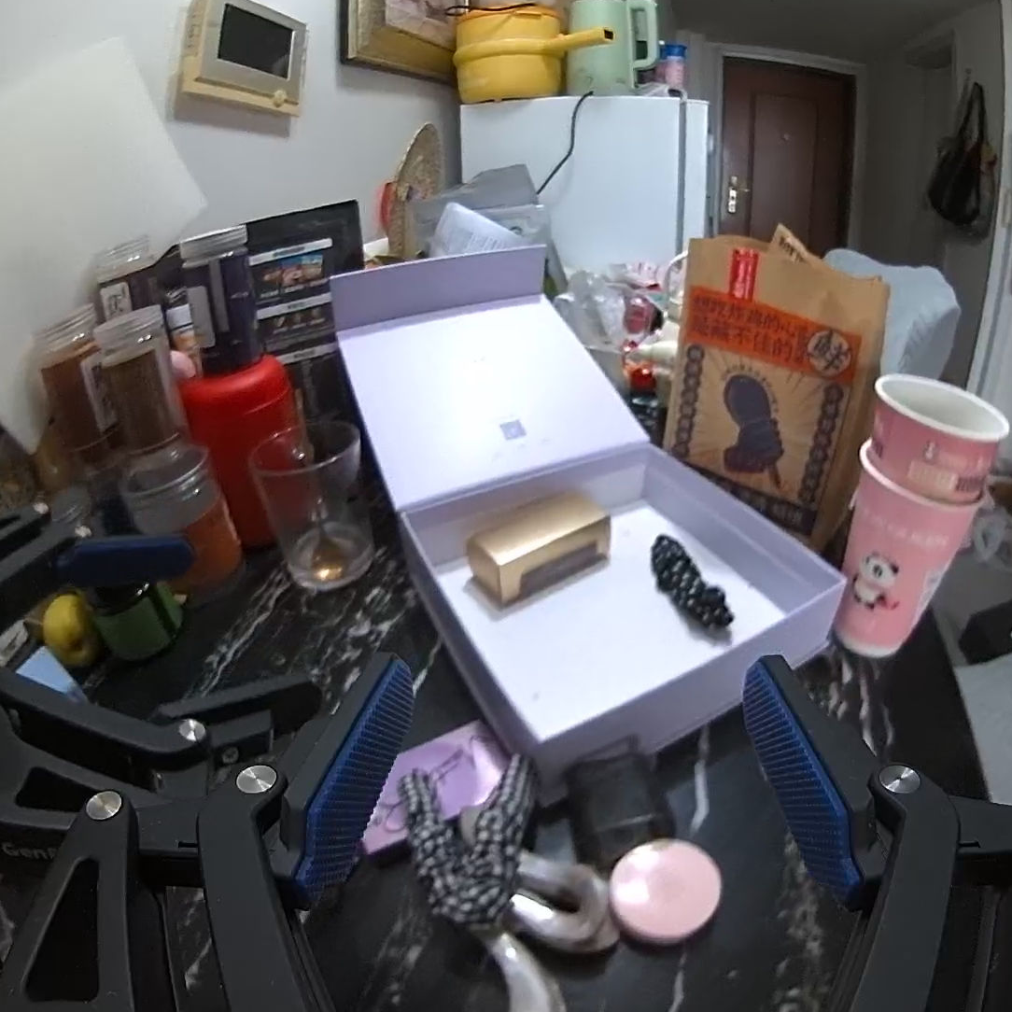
What does the gold case seen at <540, 549> measure across? Answer in a sentence.
Answer: To grasp the gold case seen at <540, 549>, the gripper must open about 57 mm.
What's the depth of the gold case seen at <540, 549> in this frame? Answer in a sentence.
Answer: The scene depth at the gold case seen at <540, 549> is 401 mm.
I'm curious how long the gold case seen at <540, 549> is. Answer in a sentence.
Answer: The object referred to as the gold case seen at <540, 549> is roughly 110 mm long.
what is distance of the open lavender gift box seen at <689, 715> to the camera
Answer in a sentence.
Answer: Along the camera's viewing axis, the open lavender gift box seen at <689, 715> is 300 mm out.
